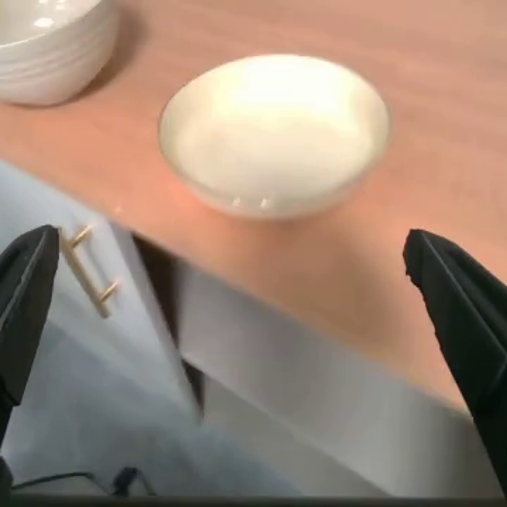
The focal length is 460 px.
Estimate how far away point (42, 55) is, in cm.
29.4
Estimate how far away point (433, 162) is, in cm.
29.8
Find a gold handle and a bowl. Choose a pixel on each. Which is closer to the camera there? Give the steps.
Gold handle: at (88, 290), depth ≈ 45.3 cm
Bowl: at (276, 124), depth ≈ 33.0 cm
Comparison: 33.0 < 45.3
Closer: bowl
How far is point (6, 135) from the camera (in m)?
0.35
